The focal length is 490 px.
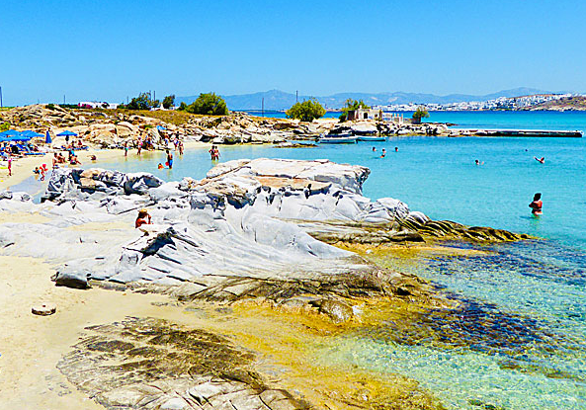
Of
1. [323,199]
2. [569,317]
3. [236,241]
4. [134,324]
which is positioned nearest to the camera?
[134,324]

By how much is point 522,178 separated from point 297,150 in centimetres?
3013

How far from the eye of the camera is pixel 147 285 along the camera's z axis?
1075 cm

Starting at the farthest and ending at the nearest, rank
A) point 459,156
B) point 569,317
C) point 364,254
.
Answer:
point 459,156
point 364,254
point 569,317

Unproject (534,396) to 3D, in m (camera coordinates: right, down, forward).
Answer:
(3.41, 2.73, 7.30)

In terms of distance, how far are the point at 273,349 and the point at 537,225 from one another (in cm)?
1692

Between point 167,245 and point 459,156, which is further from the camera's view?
point 459,156

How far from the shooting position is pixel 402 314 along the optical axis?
10.1 metres

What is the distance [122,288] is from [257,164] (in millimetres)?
11220

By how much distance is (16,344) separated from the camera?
7.43 metres

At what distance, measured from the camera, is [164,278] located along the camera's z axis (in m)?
11.0

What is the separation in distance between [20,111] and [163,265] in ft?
229

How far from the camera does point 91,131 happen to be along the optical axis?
2320 inches

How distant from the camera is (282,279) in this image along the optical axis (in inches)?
447

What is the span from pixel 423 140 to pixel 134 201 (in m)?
69.0

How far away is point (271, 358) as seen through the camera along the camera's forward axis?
763 cm

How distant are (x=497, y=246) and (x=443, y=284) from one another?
514cm

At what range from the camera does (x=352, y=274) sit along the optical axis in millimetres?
11780

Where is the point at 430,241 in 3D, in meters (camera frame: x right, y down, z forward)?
(4.52, 1.23, 16.85)

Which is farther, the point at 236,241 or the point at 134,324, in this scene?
the point at 236,241

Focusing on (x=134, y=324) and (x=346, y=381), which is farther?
(x=134, y=324)

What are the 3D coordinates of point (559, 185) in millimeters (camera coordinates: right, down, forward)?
(17549, -1272, 34515)

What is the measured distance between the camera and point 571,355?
8.87 meters
